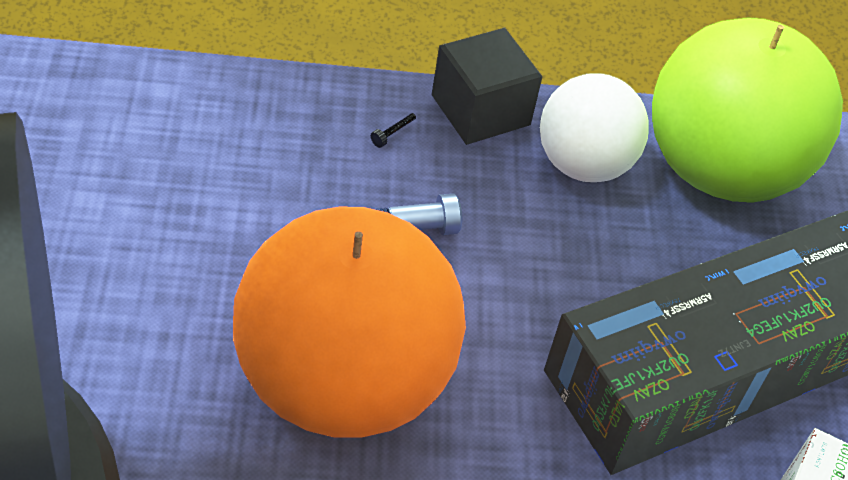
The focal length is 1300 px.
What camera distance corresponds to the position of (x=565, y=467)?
43.8 cm

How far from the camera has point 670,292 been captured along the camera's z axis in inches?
17.52

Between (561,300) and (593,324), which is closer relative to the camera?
(593,324)

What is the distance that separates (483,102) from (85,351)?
7.06 inches

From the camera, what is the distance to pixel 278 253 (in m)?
0.403

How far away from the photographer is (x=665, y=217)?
51.5 cm

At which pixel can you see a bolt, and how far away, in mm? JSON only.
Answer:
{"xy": [382, 135], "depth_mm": 517}

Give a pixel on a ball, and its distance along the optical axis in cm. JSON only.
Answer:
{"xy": [594, 128], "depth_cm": 49.1}

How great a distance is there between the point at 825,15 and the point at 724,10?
12.6cm

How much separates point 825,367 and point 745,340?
41 millimetres

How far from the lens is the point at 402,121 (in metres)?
0.526

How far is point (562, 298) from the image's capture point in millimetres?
484

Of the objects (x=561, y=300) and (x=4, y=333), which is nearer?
(x=4, y=333)

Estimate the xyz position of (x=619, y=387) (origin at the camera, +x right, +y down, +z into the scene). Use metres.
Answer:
(0.063, 0.048, 0.418)

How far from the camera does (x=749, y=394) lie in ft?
1.447

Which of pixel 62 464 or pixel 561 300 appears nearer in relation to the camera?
pixel 62 464

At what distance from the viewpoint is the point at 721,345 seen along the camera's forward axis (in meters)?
0.433

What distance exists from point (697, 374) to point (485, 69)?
156 millimetres

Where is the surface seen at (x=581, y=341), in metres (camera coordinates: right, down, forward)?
(0.052, 0.034, 0.429)
